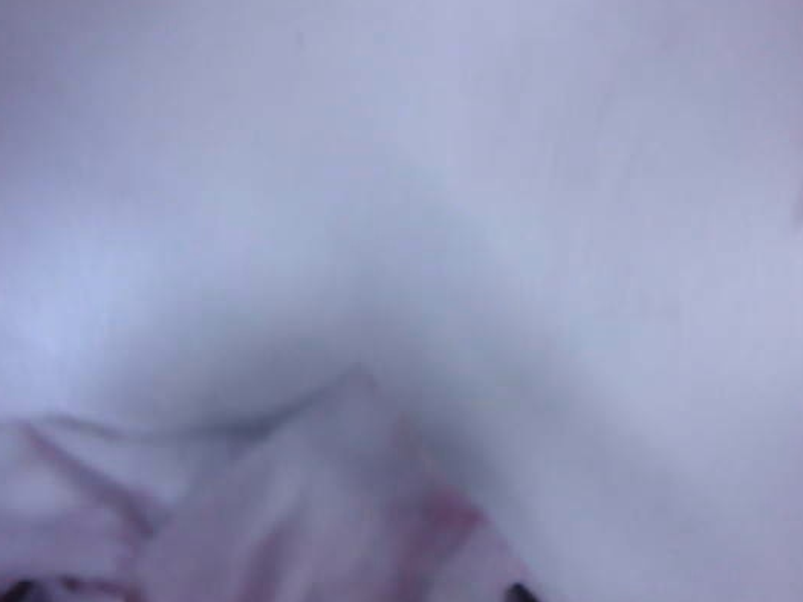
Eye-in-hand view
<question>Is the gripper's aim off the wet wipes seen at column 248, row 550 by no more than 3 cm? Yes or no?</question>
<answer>yes</answer>
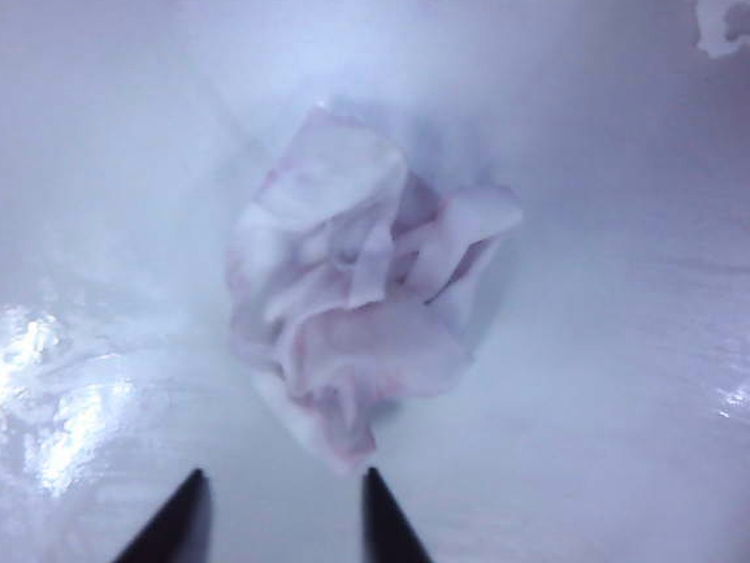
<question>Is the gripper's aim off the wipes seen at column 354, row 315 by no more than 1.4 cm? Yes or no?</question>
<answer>no</answer>
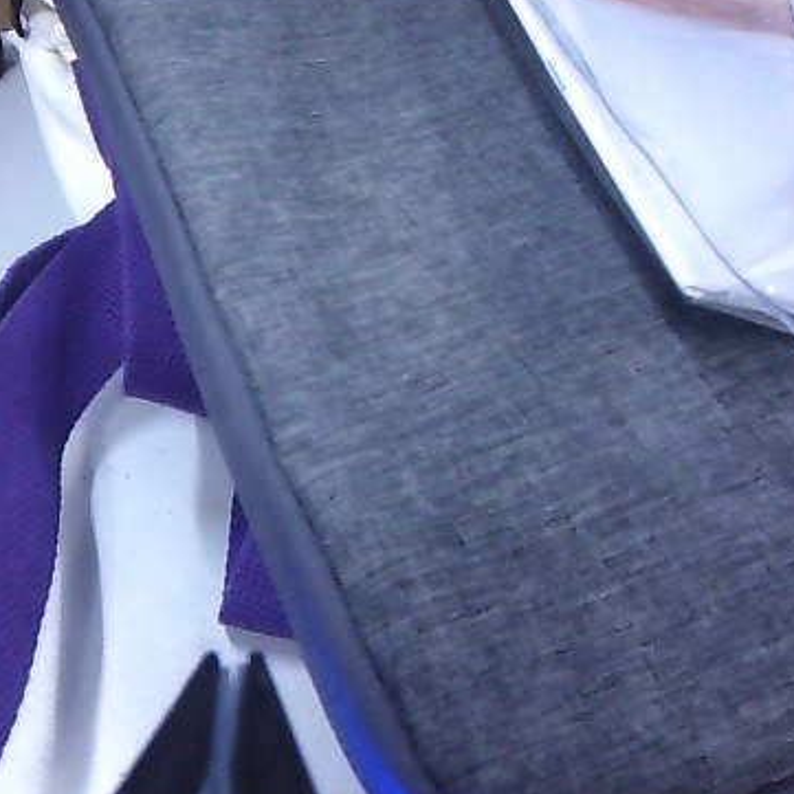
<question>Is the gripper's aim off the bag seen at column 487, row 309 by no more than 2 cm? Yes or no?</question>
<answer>no</answer>
